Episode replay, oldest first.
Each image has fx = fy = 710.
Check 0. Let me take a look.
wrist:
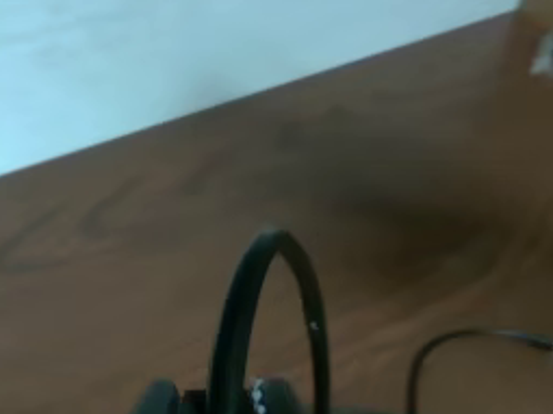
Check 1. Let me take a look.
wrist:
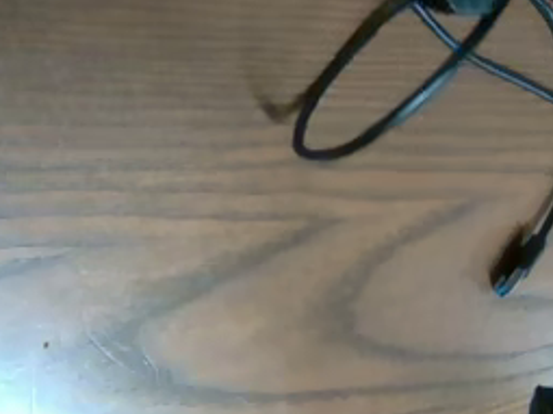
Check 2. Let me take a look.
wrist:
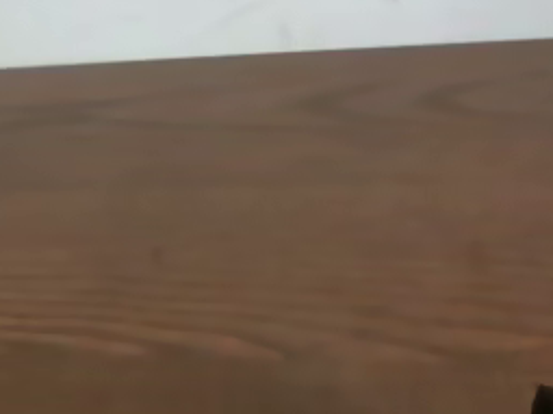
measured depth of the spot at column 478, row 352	32.7 centimeters.
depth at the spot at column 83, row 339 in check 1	25.1 centimeters.
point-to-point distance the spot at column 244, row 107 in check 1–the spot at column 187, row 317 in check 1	8.4 centimeters.
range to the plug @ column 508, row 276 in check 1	35.5 centimeters.
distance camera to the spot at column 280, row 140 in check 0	77.8 centimeters.
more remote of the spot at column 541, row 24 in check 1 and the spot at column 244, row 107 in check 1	The spot at column 541, row 24 in check 1.
